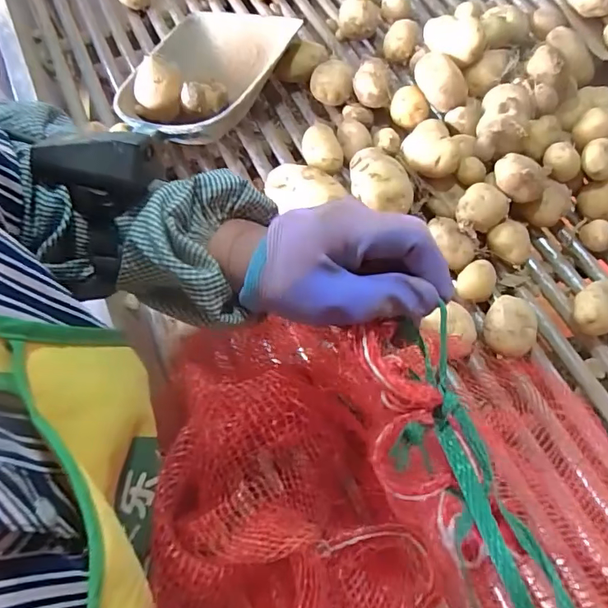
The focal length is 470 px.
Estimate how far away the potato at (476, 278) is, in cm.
51.2
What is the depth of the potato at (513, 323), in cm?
48.4
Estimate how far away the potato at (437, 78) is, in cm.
58.9
